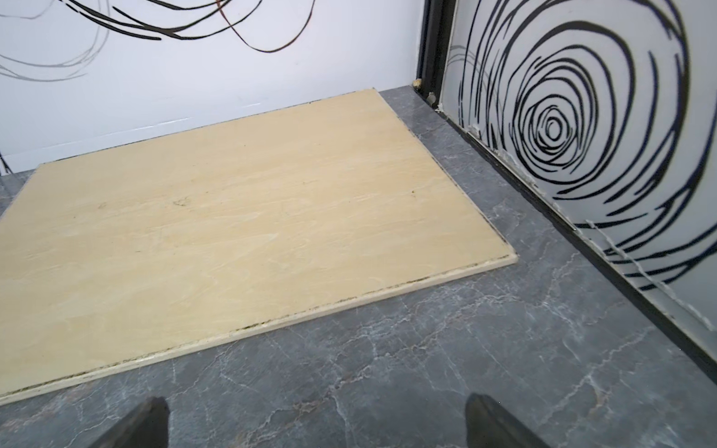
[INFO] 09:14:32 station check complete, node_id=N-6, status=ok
I want the one farther from the camera, pixel [530, 260] or pixel [263, 394].
pixel [530, 260]
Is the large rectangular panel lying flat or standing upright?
It is lying flat on the floor.
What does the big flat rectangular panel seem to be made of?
Wood, probably plywood.
I need to know which is nearer the camera, pixel [110, 227] or pixel [450, 117].
Pixel [110, 227], I think.
Let me know the depth of the pale board at pixel [221, 229]. (Unit: centimetres)
25.8 centimeters or so.
How far away from the viewer does pixel [214, 27] sit (centimetres)?
Somewhere near 37.0 centimeters.
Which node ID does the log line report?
The log line reports node ID N-6.
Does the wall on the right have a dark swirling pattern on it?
Yes, it has dark rings swirling around a centre.
